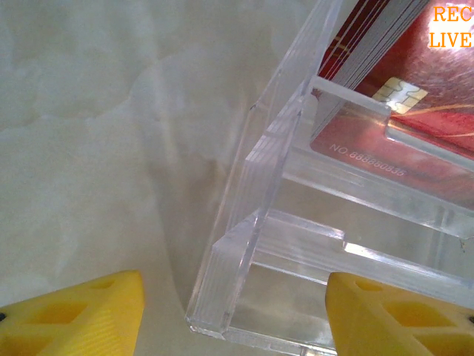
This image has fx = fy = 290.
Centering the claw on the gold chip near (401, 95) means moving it 2 inches right and 2 inches up.
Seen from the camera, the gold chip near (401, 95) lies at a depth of 3 inches.
